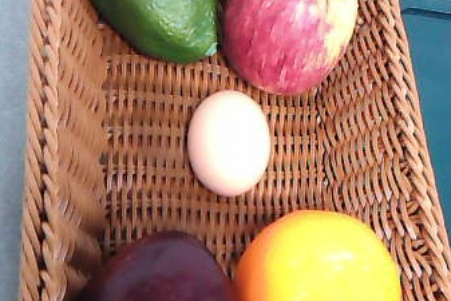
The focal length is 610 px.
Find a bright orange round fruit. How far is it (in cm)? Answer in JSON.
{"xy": [316, 278], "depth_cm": 26.6}
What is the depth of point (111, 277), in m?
0.249
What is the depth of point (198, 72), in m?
0.358
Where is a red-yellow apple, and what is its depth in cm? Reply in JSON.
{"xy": [289, 18], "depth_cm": 30.6}
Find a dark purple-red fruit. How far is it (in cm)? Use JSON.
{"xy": [161, 298], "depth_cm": 24.3}
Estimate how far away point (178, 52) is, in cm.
32.8
